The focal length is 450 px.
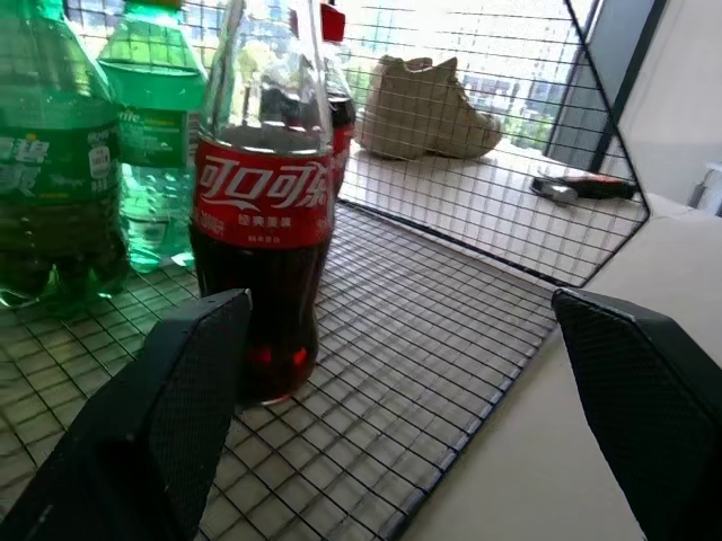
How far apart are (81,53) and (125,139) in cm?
4.3

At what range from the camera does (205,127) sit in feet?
0.473

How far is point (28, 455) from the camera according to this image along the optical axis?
0.496 feet

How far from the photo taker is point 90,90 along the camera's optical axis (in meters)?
0.182

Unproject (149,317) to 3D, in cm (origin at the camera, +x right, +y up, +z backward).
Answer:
(-10.9, -2.3, -22.5)

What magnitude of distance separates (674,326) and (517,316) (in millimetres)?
217

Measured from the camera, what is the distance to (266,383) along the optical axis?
0.183 meters

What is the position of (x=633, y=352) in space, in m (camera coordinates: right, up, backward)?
(0.045, -0.013, -0.073)

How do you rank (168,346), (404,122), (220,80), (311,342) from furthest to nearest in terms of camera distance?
1. (404,122)
2. (311,342)
3. (220,80)
4. (168,346)

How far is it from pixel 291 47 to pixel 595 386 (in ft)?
0.435

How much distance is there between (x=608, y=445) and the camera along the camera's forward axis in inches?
3.16

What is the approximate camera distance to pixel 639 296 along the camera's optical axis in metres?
0.329

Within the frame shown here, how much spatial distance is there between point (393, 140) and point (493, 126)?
0.195 metres

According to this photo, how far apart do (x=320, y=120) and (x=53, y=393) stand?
0.494 ft

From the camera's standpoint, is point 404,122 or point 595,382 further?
point 404,122

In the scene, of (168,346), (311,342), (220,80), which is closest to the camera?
(168,346)

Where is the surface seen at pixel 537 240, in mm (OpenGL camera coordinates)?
(158, 29, -403)

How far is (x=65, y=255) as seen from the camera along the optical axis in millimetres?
200

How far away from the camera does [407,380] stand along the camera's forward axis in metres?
0.216

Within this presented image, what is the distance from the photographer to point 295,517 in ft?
0.485

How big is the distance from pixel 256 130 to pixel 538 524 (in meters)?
0.169

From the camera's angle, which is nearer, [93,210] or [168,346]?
[168,346]
